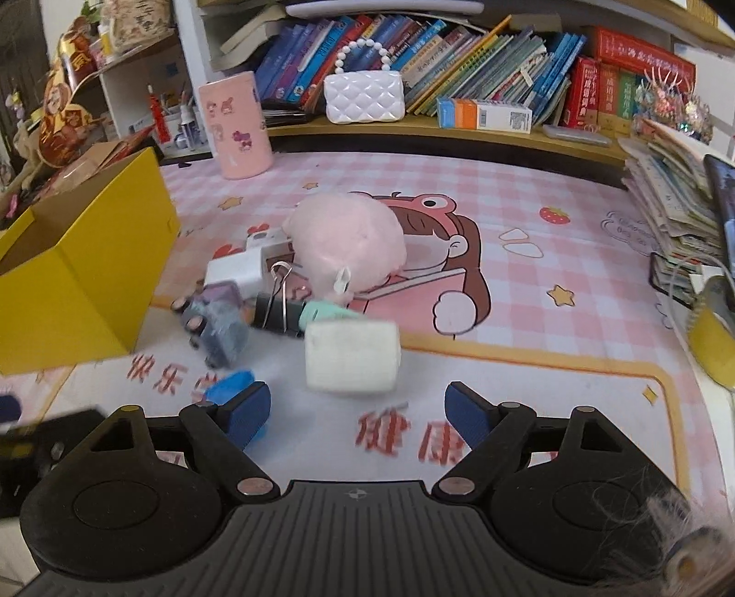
From the viewpoint, the pink sticker-covered canister at column 237, row 126 is farther than the white charger cube at column 237, row 271 by approximately 6.3in.
distance from the open yellow box at column 69, row 285 to the white charger cube at column 237, row 271 is roughly 5.5in
The distance from the camera to the pink plush at column 352, row 241 is 8.7in.
Measured point to point, the pink sticker-covered canister at column 237, row 126 and the white quilted purse at column 365, row 99 are 7.8in apart.
From the pink plush at column 352, row 241 to the white foam block at column 352, row 356 it is 3.0in.
The grey toy car at column 216, row 329 is at a depth of 8.2in.
The straight-line distance between the grey toy car at column 216, row 329 and the point at column 241, row 150 is 13.8in.
